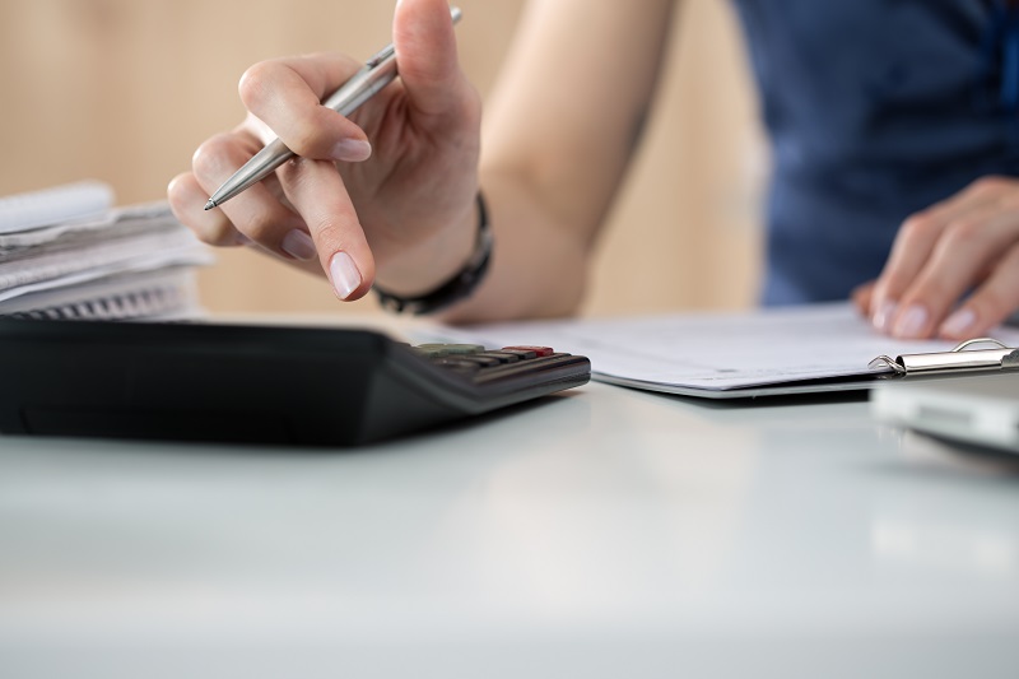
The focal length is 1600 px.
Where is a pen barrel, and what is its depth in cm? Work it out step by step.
Position in the image: (254, 171)
Endpoints: (212, 201), (285, 147)
Span in pixels = √((285 − 212)² + (201 − 147)²) = 91 px
Physical span ≈ 4.0 cm
Depth = focal length × physical span ÷ span in pixels = 1600 × 4.0 ÷ 91 = 70.3 cm
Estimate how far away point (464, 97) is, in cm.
77.2
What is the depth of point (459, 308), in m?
0.938
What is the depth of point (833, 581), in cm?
48.1
